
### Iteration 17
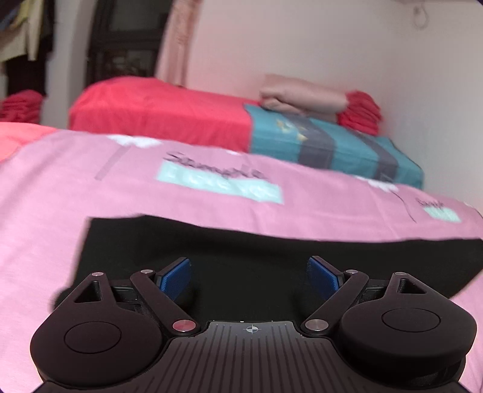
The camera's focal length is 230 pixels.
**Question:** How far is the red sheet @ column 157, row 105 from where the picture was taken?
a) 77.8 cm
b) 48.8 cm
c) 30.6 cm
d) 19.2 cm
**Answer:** a

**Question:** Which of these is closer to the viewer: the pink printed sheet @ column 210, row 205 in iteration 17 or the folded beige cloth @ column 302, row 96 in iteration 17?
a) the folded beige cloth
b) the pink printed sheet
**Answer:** b


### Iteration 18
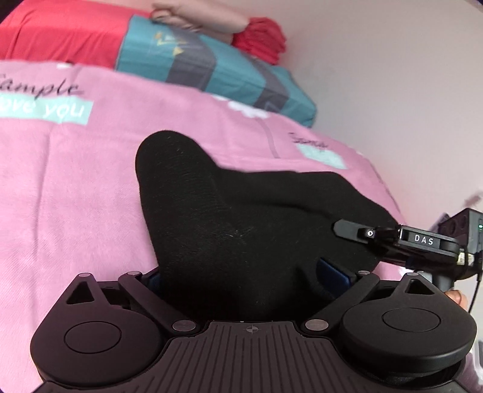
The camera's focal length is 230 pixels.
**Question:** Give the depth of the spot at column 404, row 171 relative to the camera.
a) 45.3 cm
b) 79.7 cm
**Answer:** b

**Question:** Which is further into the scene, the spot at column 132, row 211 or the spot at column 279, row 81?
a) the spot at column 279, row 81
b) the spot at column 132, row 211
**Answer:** a

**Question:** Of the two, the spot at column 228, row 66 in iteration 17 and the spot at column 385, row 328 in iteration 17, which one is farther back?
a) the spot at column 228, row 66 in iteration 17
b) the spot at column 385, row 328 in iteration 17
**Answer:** a

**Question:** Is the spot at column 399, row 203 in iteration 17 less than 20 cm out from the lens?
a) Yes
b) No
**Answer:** b

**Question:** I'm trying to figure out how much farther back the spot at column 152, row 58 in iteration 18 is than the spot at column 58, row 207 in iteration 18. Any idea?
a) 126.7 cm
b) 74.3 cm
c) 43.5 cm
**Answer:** c

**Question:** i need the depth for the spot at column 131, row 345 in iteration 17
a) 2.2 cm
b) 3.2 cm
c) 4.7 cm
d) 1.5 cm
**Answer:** c

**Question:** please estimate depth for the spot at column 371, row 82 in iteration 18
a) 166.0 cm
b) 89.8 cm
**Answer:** b

